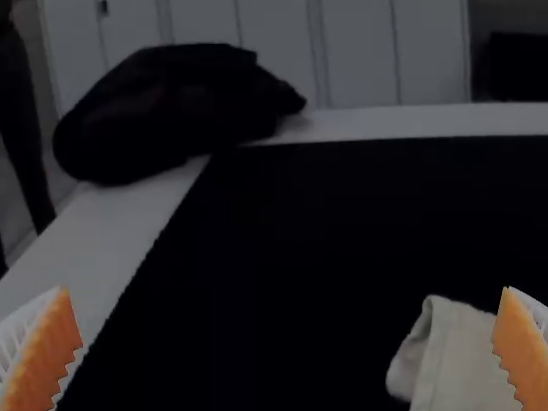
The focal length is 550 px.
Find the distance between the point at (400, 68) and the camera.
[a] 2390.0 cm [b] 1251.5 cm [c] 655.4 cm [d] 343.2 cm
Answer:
[d] 343.2 cm
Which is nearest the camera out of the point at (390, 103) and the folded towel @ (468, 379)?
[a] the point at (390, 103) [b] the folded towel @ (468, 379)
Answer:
[b] the folded towel @ (468, 379)
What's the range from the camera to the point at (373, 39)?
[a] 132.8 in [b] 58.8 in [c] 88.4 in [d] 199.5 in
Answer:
[a] 132.8 in
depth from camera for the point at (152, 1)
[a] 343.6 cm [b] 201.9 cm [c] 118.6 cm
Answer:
[a] 343.6 cm
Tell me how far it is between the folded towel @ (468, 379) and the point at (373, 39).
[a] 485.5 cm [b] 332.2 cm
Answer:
[b] 332.2 cm
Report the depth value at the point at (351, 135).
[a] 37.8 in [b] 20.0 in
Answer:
[a] 37.8 in
